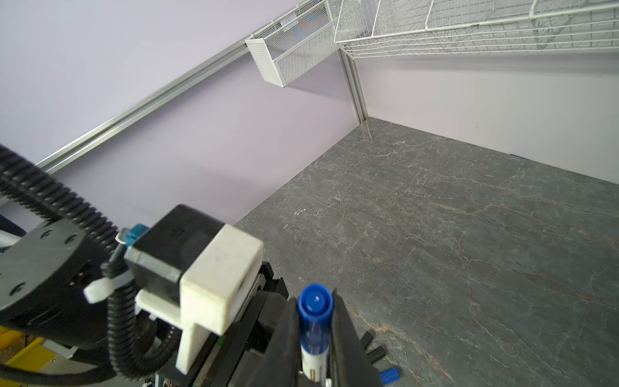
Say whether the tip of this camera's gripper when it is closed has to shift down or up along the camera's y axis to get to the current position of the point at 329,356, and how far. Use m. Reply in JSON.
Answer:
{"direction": "down", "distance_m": 0.027}

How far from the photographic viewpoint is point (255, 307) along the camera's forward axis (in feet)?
0.470

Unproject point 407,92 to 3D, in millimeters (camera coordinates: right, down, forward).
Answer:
(267, -248, 612)

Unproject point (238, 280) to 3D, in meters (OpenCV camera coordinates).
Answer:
(-0.030, 0.035, 0.087)

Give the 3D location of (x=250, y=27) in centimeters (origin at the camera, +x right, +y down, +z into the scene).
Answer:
(-16.5, -39.1, 57.0)

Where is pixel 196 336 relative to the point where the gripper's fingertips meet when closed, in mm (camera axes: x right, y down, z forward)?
(-55, 17, 10)

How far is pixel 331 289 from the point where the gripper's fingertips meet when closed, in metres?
0.367

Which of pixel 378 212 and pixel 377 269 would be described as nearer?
pixel 377 269

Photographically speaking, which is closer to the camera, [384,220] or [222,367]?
[222,367]

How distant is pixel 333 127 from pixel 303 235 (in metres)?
0.410

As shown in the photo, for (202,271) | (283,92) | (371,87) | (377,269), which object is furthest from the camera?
(371,87)

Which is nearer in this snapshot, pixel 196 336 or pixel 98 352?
pixel 196 336

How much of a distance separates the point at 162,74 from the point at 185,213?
57.8 cm

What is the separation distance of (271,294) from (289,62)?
0.482 m

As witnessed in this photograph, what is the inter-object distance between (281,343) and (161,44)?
654 millimetres

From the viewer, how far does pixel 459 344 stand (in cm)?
30.4

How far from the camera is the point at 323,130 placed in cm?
77.9

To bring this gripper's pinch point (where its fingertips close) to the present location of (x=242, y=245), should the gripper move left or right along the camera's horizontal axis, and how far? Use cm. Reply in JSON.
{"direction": "left", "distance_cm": 3.0}

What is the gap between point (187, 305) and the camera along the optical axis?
87mm

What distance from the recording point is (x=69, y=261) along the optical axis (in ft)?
0.400

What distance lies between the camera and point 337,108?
0.777 meters

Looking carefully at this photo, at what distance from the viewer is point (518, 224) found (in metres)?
0.373

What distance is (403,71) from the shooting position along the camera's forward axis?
0.590 meters

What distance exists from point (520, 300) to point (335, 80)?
68.6cm

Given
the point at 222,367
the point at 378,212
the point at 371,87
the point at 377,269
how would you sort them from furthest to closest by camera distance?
1. the point at 371,87
2. the point at 378,212
3. the point at 377,269
4. the point at 222,367

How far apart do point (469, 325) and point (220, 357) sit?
350 mm

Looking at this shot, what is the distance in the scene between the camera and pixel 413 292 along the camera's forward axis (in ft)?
1.210
